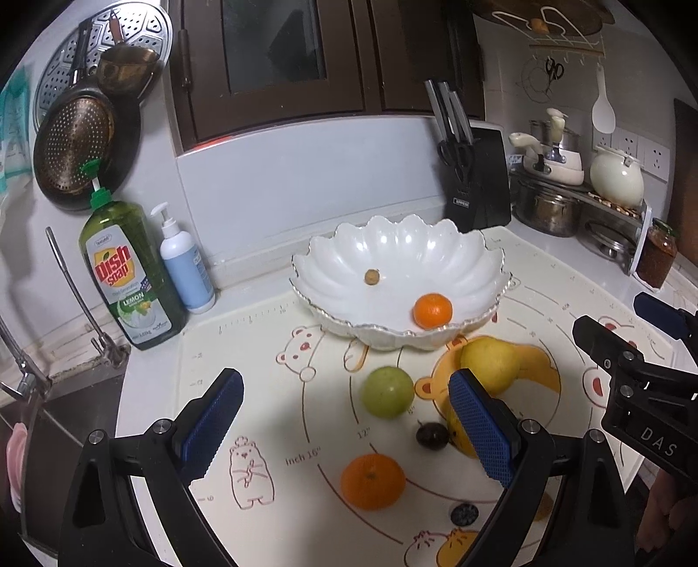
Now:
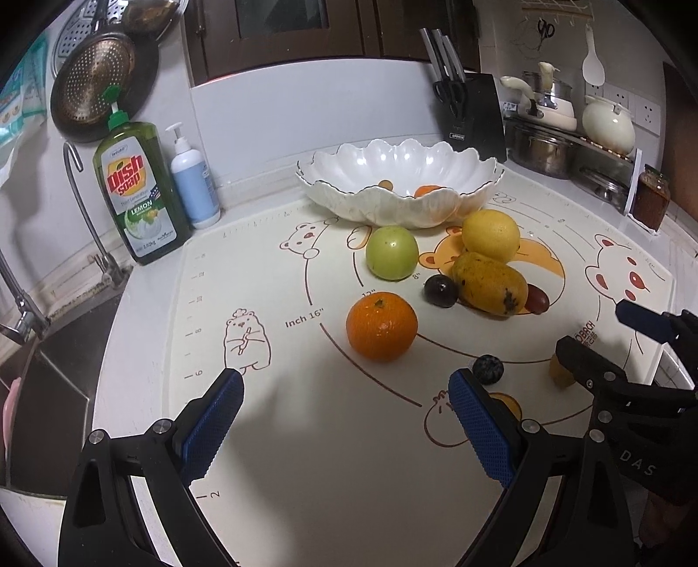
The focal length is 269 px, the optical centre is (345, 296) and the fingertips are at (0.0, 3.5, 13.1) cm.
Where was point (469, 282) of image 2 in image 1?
[459, 435]
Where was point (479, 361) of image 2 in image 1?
[457, 510]
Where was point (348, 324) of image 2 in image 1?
[343, 482]
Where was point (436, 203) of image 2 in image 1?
[437, 338]
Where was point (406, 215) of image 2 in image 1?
[404, 342]
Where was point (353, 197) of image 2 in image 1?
[349, 328]
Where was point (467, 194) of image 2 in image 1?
[469, 318]
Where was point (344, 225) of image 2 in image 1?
[341, 334]
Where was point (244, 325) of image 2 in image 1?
[247, 456]
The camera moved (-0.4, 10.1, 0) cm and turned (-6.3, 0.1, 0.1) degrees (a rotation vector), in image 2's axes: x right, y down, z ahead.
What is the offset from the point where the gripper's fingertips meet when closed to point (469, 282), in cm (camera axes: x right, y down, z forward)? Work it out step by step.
Same point in image 1: (459, 435)
Lens distortion: too large to triangulate
Depth ≈ 19.2 cm
Right of the camera ≈ 9.6 cm
Down from the camera ≈ -1.1 cm
Offset = (right, down, depth) - fingertips = (9.6, -1.1, 19.2) - (0.0, 3.5, 13.1) = (9.6, -4.6, 6.1) cm
Between the fingers? no
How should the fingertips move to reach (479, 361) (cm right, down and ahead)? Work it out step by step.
Same point in image 1: (457, 510)
Lens distortion: too large to triangulate
Depth ≈ 15.6 cm
Right of the camera ≈ 8.7 cm
Down from the camera ≈ 4.2 cm
Offset = (right, down, depth) - fingertips = (8.7, 4.2, 15.6) - (0.0, 3.5, 13.1) = (8.7, 0.7, 2.5) cm
Between the fingers? no
